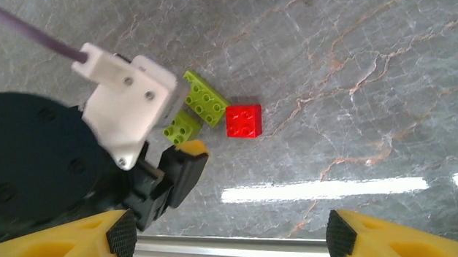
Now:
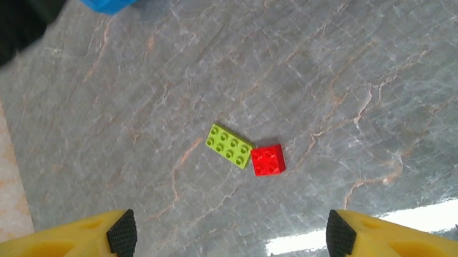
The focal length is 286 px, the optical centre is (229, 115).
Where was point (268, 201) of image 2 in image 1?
[236, 164]
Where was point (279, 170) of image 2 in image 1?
[254, 134]
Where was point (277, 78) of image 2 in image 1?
[270, 27]
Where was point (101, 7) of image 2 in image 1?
out of view
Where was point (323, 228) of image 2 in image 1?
[291, 201]
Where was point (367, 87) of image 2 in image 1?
[373, 56]
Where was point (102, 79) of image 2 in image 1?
out of view
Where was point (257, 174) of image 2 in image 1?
[229, 134]
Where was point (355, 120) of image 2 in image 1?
[351, 91]
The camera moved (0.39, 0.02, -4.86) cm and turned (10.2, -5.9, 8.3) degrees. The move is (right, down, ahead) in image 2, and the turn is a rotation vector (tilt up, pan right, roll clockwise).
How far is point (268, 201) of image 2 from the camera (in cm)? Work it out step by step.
Match in image 1: (236, 164)
Lens distortion: small
With the camera's turn undone = (236, 164) rotated by (-10.2, 5.9, -8.3) degrees = (278, 215)
Shift in y = 215 - 201 = 14 px
Pixels from centre = 215 - 115 = 100 px
Depth = (focal length × move down - pixels from centre × move ahead) / shift = (286 × 0.02 - 100 × (-4.86)) / 14 = (5.72 - (-486)) / 14 = 491.72 / 14 = 35.1 cm
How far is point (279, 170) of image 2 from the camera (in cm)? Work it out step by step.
Match in image 1: (254, 134)
Lens distortion: small
With the camera's turn undone = (254, 134) rotated by (-10.2, 5.9, -8.3) degrees = (292, 181)
Shift in x = 292 - 279 = 13 px
Pixels from centre = 292 - 229 = 63 px
Depth = (focal length × move right - pixels from centre × move ahead) / shift = (286 × 0.39 - 63 × (-4.86)) / 13 = (111.54 - (-306.18)) / 13 = 417.72 / 13 = 32.1 cm
